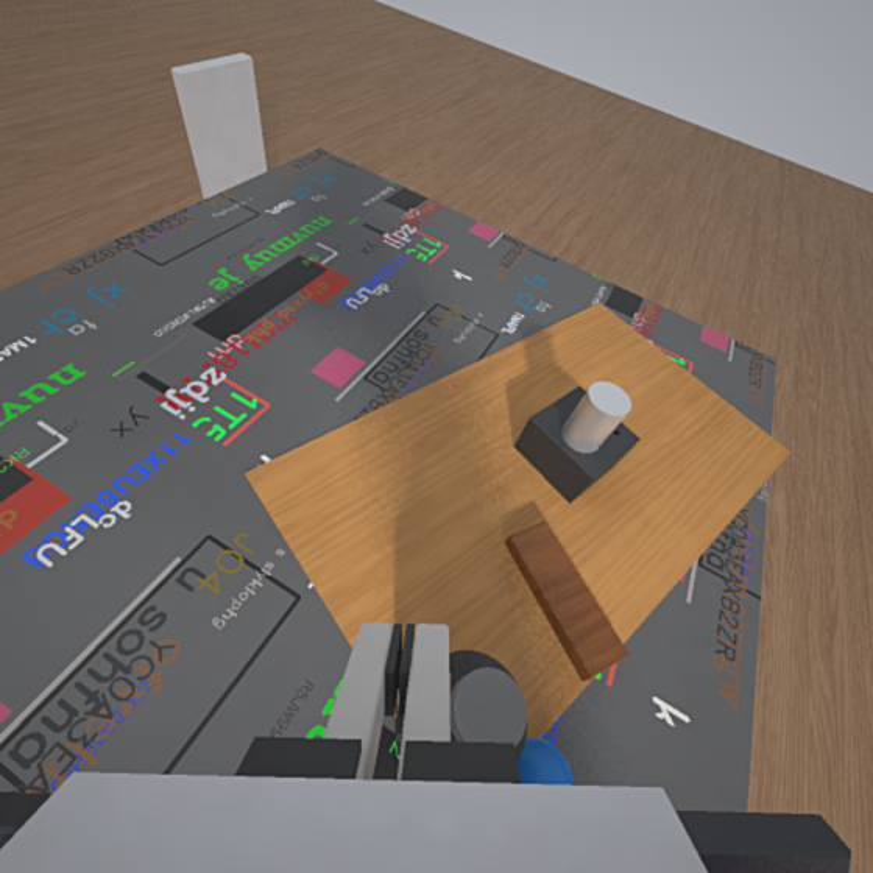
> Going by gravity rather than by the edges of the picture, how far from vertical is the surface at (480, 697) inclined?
Approximately 90°
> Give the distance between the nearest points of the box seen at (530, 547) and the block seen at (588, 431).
Approximately 4.0 centimetres
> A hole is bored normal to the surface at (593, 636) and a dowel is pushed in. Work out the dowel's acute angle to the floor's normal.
Approximately 0°
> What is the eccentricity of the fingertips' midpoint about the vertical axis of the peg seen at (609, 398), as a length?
Approximately 24.1 centimetres
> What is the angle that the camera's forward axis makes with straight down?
Approximately 37°
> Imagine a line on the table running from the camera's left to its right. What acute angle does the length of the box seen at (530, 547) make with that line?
Approximately 64°
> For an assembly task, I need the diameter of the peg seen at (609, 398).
Approximately 3.3 centimetres
